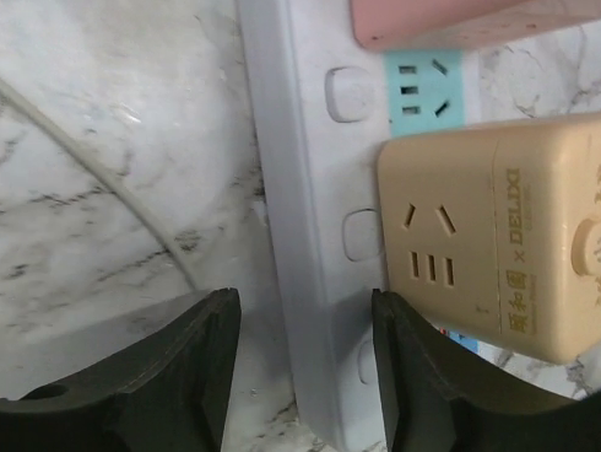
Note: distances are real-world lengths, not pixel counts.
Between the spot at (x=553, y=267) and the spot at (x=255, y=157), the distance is 10 cm.
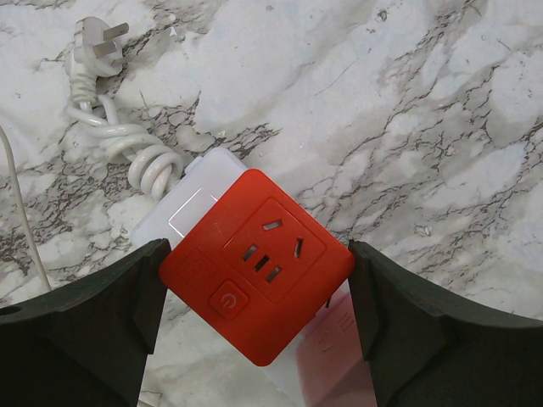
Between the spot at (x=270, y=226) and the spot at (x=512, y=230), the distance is 18 cm.
